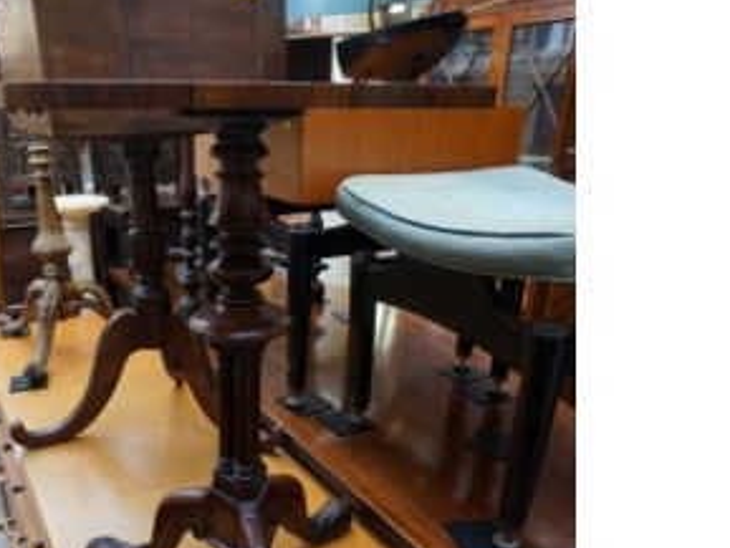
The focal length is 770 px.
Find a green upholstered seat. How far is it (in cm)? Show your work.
Position in the image: (471, 220)
Edge pixels: (339, 200), (574, 233)
Span in pixels = √((574 - 339)² + (233 - 200)²) = 237 px
Actual span ≈ 26.8 cm
Depth = focal length · actual span / span in pixels = 770 · 26.8 / 237 = 87.1 cm
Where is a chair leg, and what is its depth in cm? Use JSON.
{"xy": [521, 448], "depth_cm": 87.9}
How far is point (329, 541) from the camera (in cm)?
100.3
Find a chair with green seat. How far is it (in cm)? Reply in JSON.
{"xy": [468, 299], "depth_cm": 98.6}
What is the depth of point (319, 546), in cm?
99.8
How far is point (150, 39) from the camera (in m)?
0.768
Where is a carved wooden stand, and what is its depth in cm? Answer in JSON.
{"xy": [241, 465], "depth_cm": 88.6}
